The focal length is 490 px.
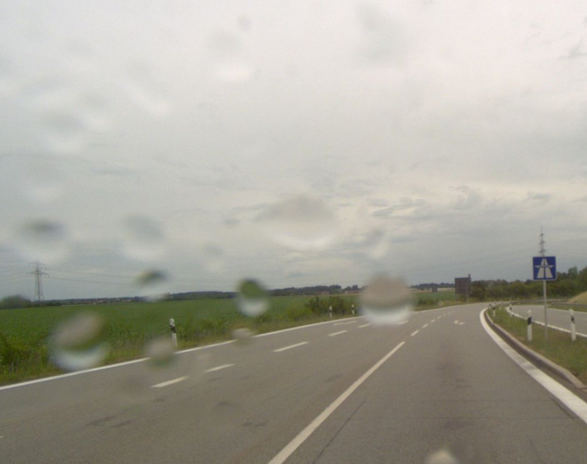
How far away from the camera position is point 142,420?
7.52m

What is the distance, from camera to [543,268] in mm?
15254

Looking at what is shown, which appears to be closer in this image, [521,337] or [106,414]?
[106,414]

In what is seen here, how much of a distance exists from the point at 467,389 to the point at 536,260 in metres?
9.30

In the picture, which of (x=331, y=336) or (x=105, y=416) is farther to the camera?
(x=331, y=336)

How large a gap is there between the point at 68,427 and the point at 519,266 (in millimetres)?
13476

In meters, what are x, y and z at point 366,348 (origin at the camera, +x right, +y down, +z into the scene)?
(2.38, 3.71, 15.53)

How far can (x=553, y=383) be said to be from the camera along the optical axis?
7772 millimetres

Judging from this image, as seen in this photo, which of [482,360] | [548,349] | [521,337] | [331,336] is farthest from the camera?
[331,336]

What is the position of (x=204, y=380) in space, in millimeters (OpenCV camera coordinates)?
(-1717, 3081, 10772)

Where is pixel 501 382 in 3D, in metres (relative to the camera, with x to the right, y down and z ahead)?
(3.89, 2.79, 8.42)

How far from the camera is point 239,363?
1326 centimetres

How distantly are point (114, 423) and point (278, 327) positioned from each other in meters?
19.9

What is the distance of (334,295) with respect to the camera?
153ft

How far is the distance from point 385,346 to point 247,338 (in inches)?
326

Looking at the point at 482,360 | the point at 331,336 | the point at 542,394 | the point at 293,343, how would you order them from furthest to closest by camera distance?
the point at 331,336 > the point at 293,343 > the point at 482,360 > the point at 542,394

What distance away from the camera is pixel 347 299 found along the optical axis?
150 feet

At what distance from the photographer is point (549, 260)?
600 inches

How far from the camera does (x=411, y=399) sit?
745 cm

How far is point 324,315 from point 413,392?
30.9 meters

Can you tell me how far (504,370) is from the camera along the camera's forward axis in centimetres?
983

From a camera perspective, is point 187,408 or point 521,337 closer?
point 187,408

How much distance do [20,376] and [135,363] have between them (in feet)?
8.78
